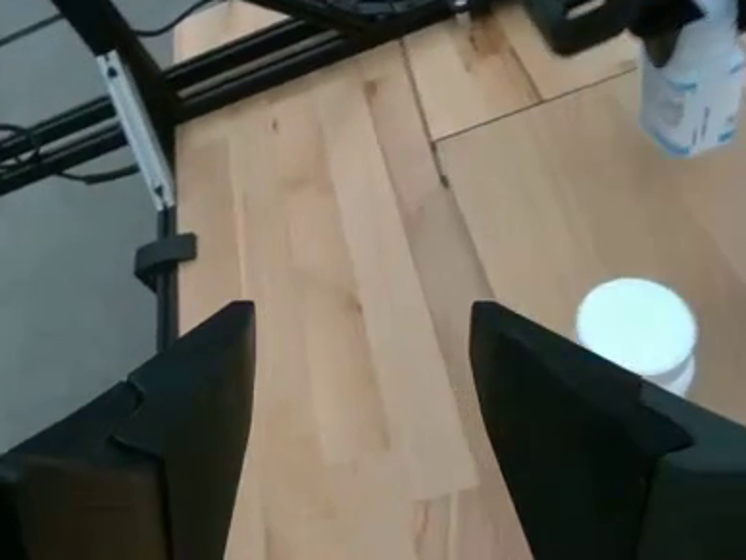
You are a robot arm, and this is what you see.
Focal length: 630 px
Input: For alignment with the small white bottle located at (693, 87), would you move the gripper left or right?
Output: right
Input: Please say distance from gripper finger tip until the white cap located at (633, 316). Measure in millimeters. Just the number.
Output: 187
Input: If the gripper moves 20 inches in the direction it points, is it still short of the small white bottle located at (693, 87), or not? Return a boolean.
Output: False
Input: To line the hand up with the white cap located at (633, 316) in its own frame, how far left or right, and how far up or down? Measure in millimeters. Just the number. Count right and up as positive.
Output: (119, -69)
